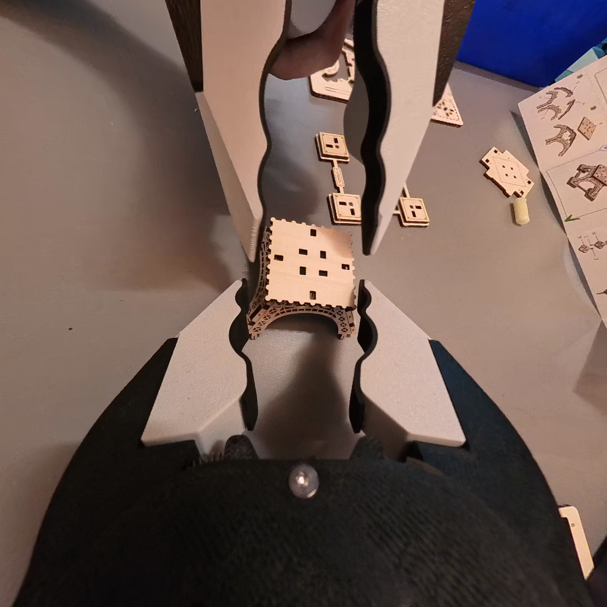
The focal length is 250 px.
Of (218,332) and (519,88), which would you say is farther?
(519,88)

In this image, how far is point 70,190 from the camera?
0.14 metres

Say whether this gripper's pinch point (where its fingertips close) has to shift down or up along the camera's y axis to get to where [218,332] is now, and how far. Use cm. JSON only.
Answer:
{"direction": "down", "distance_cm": 2.5}

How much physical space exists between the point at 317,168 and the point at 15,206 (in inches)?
7.23

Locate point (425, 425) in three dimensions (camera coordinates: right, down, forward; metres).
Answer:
(0.030, 0.030, 0.063)

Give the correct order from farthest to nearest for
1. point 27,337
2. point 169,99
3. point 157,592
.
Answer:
point 169,99 → point 27,337 → point 157,592

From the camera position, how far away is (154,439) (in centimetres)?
6.0

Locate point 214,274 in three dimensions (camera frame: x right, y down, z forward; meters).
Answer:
(-0.053, -0.017, 0.152)

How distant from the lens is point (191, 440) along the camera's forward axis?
0.199ft

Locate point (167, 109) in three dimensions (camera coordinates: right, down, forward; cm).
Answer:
(-9.6, -13.6, 17.9)

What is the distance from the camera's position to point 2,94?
0.498ft

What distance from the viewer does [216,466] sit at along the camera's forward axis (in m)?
0.05

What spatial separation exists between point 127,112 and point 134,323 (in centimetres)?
14.6

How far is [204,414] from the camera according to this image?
0.07 meters

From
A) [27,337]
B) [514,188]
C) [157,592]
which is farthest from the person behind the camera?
[514,188]

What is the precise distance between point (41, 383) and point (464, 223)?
30.0 centimetres

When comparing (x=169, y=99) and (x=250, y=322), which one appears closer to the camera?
(x=250, y=322)

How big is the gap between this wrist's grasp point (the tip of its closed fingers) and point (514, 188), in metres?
0.25

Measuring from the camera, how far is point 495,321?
0.20 meters

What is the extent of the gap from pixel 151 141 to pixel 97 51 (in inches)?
3.30

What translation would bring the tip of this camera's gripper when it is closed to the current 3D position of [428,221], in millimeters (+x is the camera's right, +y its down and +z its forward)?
(100, -51, 51)

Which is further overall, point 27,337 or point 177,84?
point 177,84

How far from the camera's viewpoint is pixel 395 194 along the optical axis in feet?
0.38

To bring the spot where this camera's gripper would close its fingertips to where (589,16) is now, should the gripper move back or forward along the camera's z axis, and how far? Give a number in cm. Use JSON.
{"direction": "forward", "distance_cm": 11.8}

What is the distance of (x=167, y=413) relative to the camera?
6.6 centimetres

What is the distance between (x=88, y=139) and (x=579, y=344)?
38.9 cm

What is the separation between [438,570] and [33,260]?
19.3 cm
